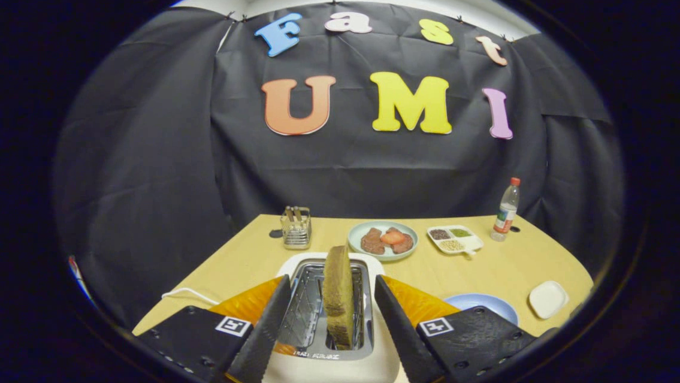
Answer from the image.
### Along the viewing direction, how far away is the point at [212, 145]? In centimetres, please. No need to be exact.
74 cm

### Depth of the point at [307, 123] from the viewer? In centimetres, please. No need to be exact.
76 cm

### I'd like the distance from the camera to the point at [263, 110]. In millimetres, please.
751 mm

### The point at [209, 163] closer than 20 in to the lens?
Nope

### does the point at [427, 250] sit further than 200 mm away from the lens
Yep

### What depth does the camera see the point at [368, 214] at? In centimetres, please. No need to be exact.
83 cm

